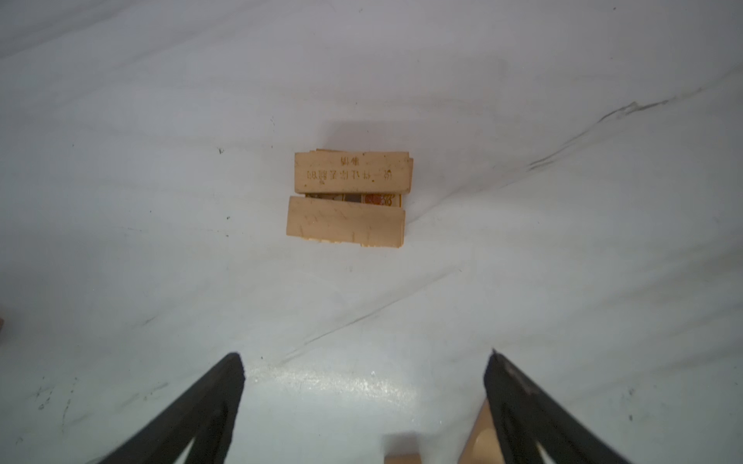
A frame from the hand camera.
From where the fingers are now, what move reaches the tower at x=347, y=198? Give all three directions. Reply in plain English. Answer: Head 0.8 cm left, 2.0 cm up and 10.2 cm forward.
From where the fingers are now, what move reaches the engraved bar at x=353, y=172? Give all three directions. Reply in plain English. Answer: Head 0.4 cm left, 3.7 cm up and 10.1 cm forward.
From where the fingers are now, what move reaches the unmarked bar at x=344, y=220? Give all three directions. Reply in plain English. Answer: Head 1.0 cm left, 1.1 cm up and 8.8 cm forward.
